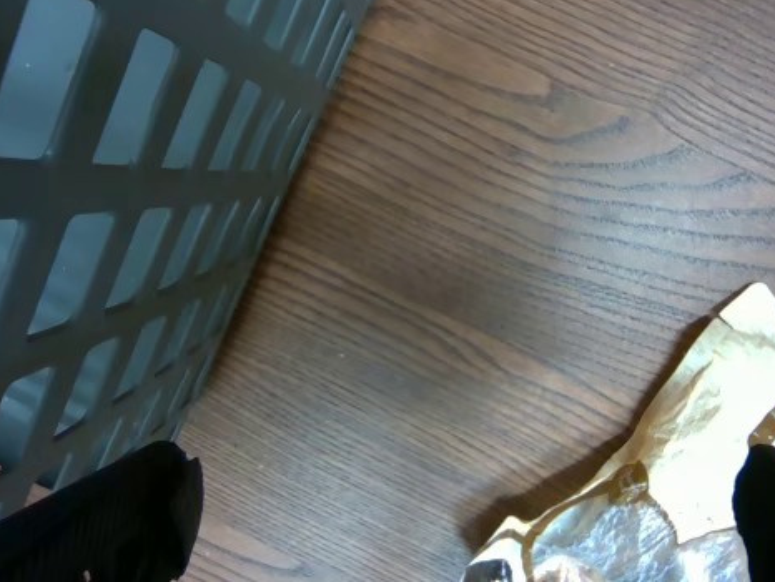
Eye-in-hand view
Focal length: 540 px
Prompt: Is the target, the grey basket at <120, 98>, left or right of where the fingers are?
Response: The answer is left.

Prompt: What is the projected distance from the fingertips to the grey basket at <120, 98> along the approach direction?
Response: That'd be 2.9 centimeters.

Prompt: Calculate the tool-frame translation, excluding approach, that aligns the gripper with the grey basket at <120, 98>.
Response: It's 5.7 centimeters to the left and 6.0 centimeters up in the gripper's frame.

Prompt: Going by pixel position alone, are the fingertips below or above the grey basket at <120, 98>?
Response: The fingertips appear below the grey basket at <120, 98> in the picture.

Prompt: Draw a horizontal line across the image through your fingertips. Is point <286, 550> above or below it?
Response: In the image, point <286, 550> is below the fingertips.

